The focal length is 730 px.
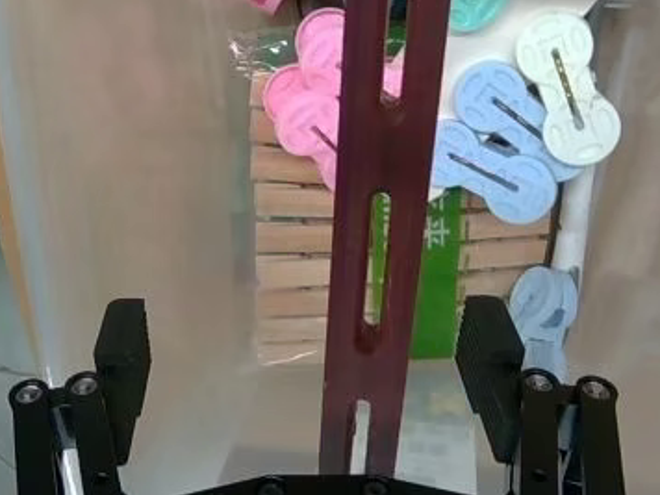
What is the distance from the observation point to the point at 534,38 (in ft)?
0.804

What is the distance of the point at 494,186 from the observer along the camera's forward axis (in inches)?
10.12

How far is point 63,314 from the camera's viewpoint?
0.197 meters

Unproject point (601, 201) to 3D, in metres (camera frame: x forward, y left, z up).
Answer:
(0.315, -0.112, 0.019)

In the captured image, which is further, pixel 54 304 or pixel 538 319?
pixel 538 319

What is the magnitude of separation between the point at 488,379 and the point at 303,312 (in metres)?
0.139

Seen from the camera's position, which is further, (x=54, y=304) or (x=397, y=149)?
(x=54, y=304)

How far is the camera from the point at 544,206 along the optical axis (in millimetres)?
259

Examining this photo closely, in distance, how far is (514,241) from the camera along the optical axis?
0.294 metres

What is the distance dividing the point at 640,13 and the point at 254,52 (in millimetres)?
141

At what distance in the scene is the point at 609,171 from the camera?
0.309 meters

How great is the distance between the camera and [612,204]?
12.41 inches

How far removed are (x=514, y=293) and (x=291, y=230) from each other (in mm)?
93

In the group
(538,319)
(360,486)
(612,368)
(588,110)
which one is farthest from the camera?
(612,368)

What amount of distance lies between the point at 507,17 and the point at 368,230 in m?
0.135

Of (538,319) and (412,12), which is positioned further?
(538,319)

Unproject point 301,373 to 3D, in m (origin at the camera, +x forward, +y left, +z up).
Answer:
(0.316, 0.013, -0.054)

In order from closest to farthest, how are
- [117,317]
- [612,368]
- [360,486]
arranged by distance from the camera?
[360,486] → [117,317] → [612,368]

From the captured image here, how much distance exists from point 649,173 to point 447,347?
0.107 meters

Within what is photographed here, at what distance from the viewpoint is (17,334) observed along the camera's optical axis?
3.606 feet

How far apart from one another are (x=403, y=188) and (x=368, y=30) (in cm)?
3.0

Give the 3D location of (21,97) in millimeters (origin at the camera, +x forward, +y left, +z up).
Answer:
(164, 72, 35)

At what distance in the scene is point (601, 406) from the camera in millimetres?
154
